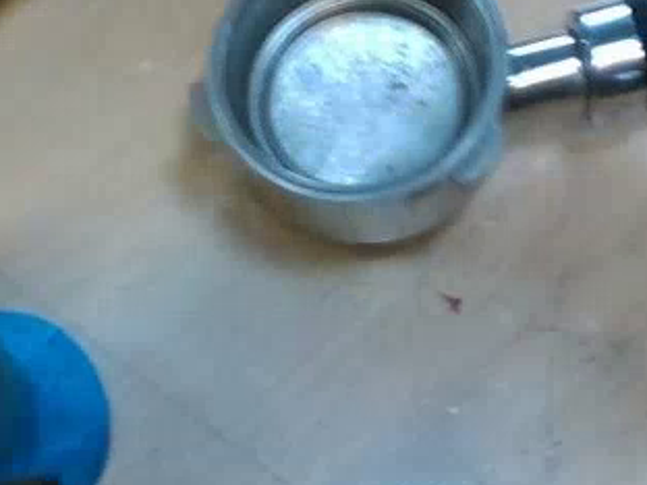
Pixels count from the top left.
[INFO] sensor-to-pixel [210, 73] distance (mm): 252
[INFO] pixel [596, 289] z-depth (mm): 276
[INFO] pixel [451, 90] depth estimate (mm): 267
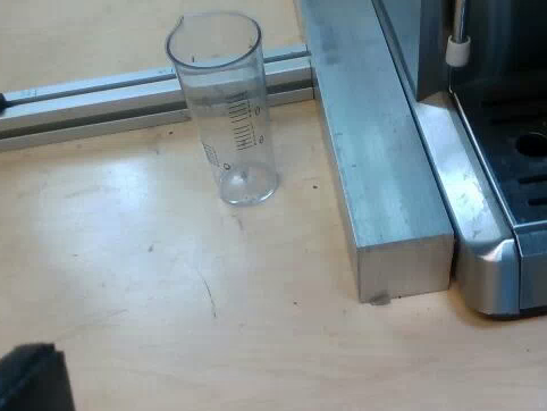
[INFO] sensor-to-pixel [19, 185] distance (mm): 491
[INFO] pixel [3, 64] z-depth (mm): 594
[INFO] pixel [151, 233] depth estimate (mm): 446
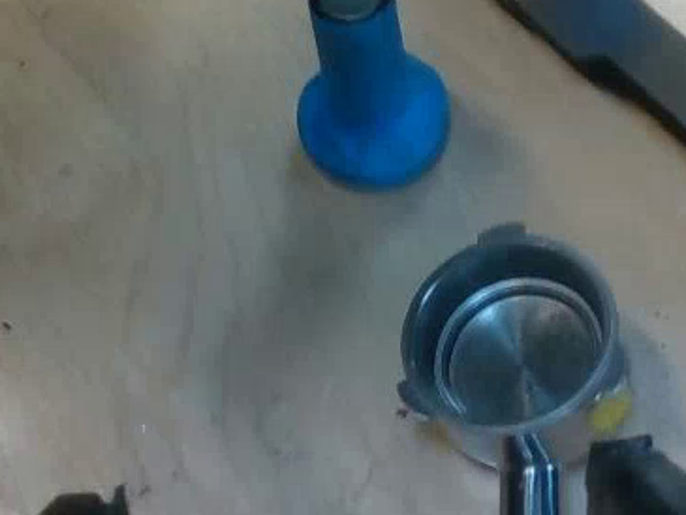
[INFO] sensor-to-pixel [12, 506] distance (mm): 347
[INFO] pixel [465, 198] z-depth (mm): 377
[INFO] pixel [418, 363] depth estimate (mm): 324
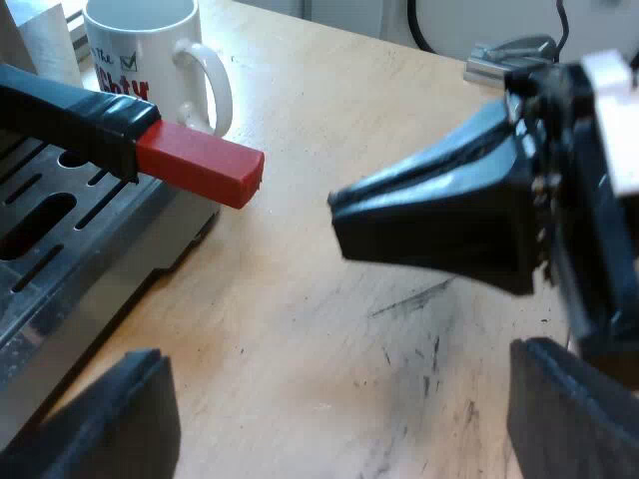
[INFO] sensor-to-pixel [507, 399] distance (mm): 349
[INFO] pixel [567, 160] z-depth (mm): 185
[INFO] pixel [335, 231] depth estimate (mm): 222
